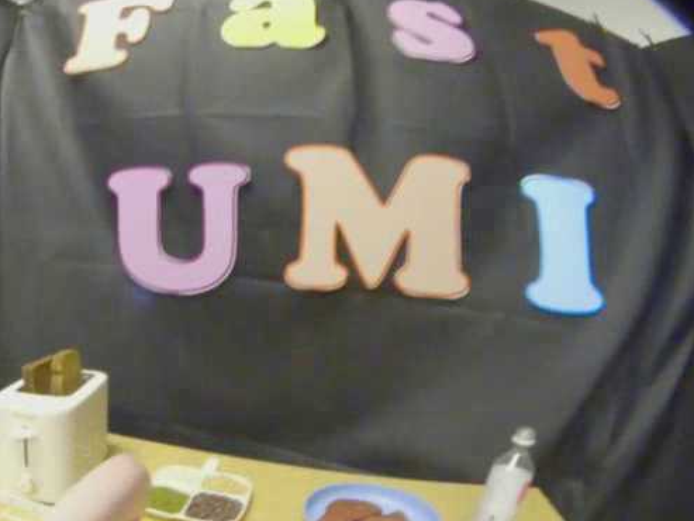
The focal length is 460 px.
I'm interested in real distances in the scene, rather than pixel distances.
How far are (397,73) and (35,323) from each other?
1040mm

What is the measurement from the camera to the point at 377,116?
36.95 inches

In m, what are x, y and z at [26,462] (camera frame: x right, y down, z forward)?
(-0.384, 0.277, 0.409)

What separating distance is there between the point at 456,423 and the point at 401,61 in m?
0.862

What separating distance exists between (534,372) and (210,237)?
2.309 ft

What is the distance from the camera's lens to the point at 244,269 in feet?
2.923

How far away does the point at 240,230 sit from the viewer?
2.949 feet

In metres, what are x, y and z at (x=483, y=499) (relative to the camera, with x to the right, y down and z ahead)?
(0.211, 0.329, 0.522)

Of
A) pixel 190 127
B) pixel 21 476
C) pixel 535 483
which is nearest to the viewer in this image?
pixel 21 476

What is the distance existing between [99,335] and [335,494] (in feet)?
2.070

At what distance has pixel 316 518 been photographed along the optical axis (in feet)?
1.678

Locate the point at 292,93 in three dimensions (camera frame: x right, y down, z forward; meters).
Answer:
(-0.081, -0.414, 0.941)

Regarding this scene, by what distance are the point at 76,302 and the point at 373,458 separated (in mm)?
734

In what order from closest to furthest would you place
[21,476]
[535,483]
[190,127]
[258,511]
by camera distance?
[21,476]
[258,511]
[535,483]
[190,127]

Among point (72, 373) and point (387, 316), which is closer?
point (72, 373)

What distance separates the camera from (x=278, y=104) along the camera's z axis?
0.937m

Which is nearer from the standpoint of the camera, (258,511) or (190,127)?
(258,511)

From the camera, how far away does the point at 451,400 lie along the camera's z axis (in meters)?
0.840

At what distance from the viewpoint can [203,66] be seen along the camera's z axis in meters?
0.951

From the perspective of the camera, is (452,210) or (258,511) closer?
(258,511)

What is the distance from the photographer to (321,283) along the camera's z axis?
34.87 inches

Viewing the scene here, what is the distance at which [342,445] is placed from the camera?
2.764ft

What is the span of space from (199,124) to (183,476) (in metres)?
0.797
